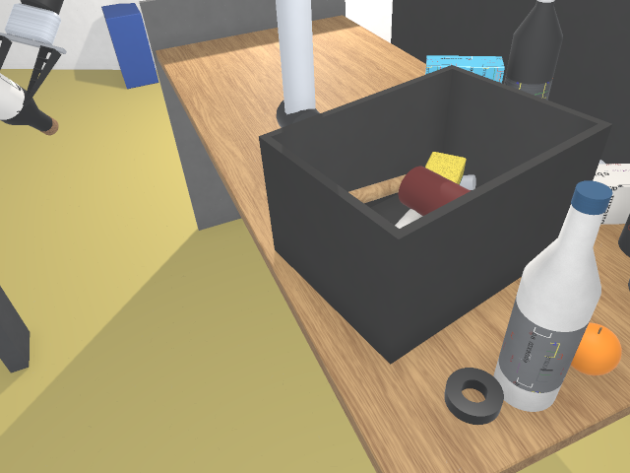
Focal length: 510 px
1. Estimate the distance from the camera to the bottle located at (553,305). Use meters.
0.50
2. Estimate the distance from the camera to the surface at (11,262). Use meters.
2.10
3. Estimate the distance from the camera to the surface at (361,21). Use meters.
3.24
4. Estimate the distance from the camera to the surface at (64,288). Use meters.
1.96
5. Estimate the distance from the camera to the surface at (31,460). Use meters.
1.42
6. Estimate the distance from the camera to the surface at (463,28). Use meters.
1.62
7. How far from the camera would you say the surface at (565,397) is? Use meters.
0.63
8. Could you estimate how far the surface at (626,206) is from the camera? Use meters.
0.85
